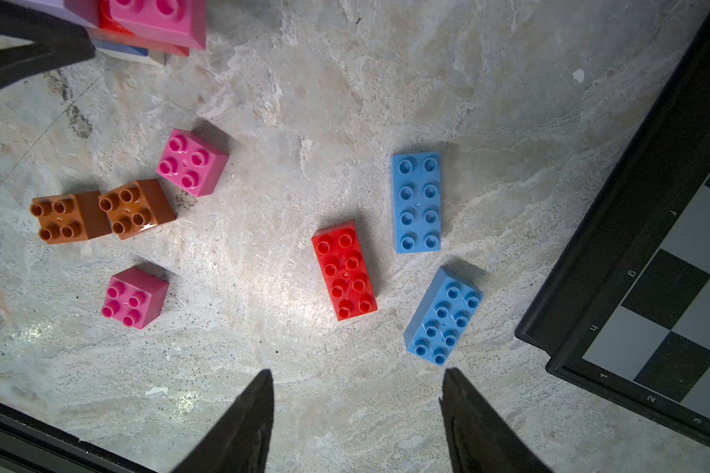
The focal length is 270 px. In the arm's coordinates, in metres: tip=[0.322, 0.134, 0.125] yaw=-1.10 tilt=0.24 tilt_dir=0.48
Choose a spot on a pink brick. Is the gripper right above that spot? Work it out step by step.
Pink brick: at (192, 163)
Spot straight below the gripper: (355, 272)
Offset right in the image: about -0.107 m
Offset up in the image: about 0.069 m
Image right, in the arm's axes = (cos(yaw), sin(yaw)) = (cos(-1.10), sin(-1.10)) = (0.454, -0.891)
Image up, in the arm's axes = (-sin(yaw), cos(yaw)) = (0.891, 0.454)
Move = offset right * image right + offset up * image up = -0.107 * (0.454, -0.891) + 0.069 * (0.891, 0.454) = (0.013, 0.127) m
New position = tip + move = (0.322, 0.134) + (0.013, 0.127) = (0.335, 0.261) m
Distance to move = sqrt(0.013^2 + 0.127^2) = 0.128 m
Lined up (within 0.02 m)? 0.128 >= 0.02, so no
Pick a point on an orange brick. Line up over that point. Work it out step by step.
Orange brick: at (136, 206)
Spot straight below the gripper: (355, 272)
Offset right in the image: about -0.151 m
Offset up in the image: about 0.042 m
Image right, in the arm's axes = (cos(yaw), sin(yaw)) = (cos(-1.10), sin(-1.10)) = (0.454, -0.891)
Image up, in the arm's axes = (-sin(yaw), cos(yaw)) = (0.891, 0.454)
Move = offset right * image right + offset up * image up = -0.151 * (0.454, -0.891) + 0.042 * (0.891, 0.454) = (-0.031, 0.154) m
New position = tip + move = (0.322, 0.134) + (-0.031, 0.154) = (0.291, 0.288) m
Distance to move = sqrt((-0.031)^2 + 0.154^2) = 0.157 m
Lined up before the move (within 0.02 m)? 0.157 >= 0.02, so no
